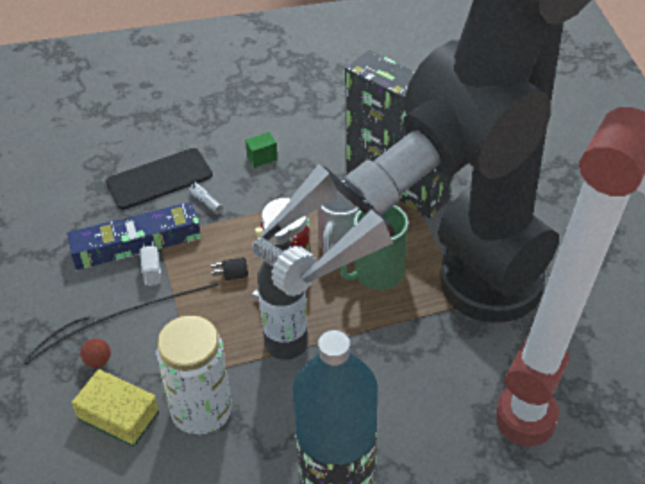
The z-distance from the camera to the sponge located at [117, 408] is 127 cm.
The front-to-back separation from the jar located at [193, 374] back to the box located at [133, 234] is 28 cm.
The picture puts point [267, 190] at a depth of 157 cm.
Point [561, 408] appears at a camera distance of 130 cm.
